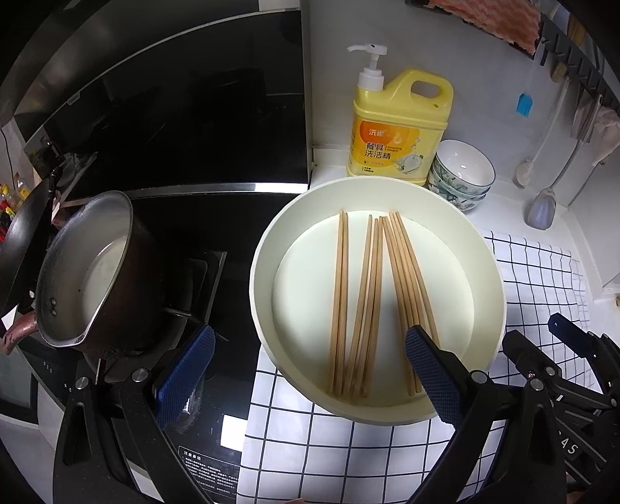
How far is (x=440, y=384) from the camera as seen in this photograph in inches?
2.78

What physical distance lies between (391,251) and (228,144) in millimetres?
293

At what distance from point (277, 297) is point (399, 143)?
265 millimetres

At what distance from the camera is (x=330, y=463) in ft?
0.622

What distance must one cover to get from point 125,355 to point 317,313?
26.2 centimetres

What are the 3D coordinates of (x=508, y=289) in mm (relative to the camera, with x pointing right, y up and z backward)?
(328, -49, -290)

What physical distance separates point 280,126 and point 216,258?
0.213 metres

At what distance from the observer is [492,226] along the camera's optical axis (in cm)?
36.1

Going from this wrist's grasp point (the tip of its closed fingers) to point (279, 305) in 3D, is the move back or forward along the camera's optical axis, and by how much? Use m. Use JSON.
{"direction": "forward", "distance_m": 0.137}

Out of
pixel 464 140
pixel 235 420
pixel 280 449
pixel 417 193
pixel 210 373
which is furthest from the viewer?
pixel 464 140

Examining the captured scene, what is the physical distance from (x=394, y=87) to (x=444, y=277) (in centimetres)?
26.0

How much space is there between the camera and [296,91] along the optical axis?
251mm

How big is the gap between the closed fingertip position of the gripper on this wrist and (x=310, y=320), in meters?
0.132

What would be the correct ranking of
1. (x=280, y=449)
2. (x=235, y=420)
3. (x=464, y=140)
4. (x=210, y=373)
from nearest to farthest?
1. (x=280, y=449)
2. (x=235, y=420)
3. (x=210, y=373)
4. (x=464, y=140)

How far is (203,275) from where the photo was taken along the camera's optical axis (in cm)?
31.1

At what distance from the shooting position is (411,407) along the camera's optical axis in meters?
0.188

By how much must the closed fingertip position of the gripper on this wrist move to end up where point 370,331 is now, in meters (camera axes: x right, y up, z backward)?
(0.067, -0.045, -0.119)

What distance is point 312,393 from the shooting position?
17.7 centimetres

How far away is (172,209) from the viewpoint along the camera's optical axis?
0.392 m

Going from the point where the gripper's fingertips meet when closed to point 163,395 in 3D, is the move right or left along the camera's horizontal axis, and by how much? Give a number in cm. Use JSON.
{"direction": "left", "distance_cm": 4.8}

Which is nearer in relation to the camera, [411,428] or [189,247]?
[411,428]

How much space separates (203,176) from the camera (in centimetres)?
38.9

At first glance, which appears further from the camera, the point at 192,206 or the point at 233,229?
the point at 192,206

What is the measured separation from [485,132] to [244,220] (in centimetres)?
47.2

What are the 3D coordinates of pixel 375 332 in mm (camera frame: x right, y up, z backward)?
(72, -82, -249)

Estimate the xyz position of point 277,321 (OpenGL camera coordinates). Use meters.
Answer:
(-0.036, -0.070, -0.258)
